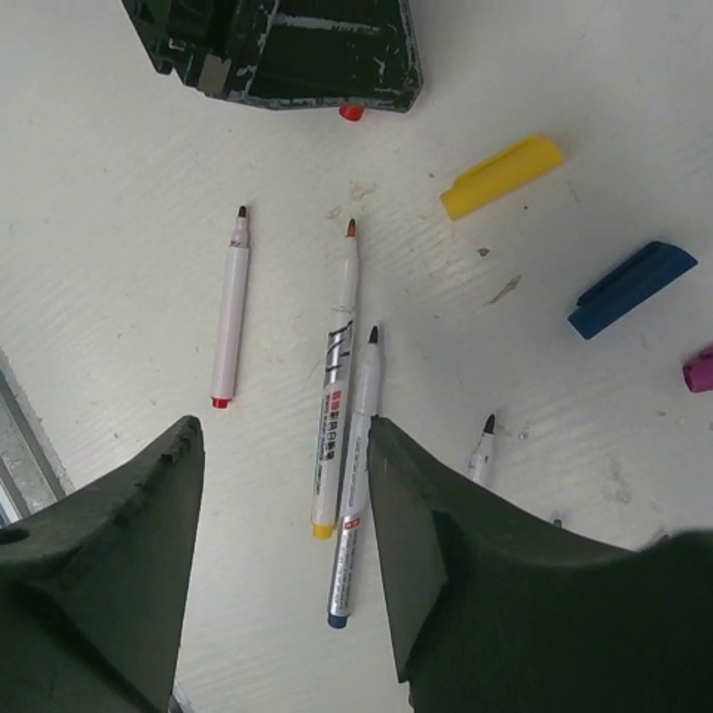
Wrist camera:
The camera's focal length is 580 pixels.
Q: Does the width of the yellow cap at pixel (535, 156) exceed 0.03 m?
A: nope
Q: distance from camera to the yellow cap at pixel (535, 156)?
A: 0.198 m
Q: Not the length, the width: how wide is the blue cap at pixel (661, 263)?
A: 0.014 m
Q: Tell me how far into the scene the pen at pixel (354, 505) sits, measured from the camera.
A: 0.250 m
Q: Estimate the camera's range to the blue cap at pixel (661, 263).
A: 0.191 m
